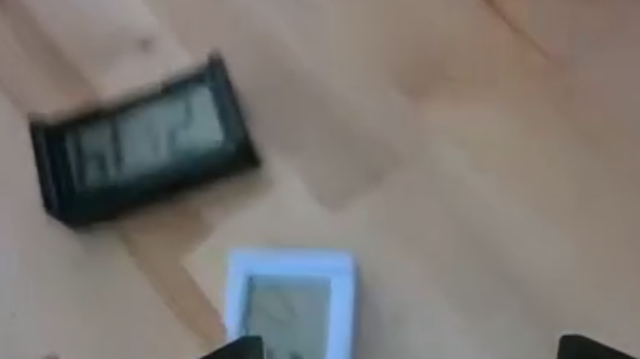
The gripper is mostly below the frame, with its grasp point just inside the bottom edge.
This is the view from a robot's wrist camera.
[INFO] left/right shift for the white clock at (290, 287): left by 0.030 m
[INFO] the white clock ahead of fingertips along the gripper's axis: 0.034 m
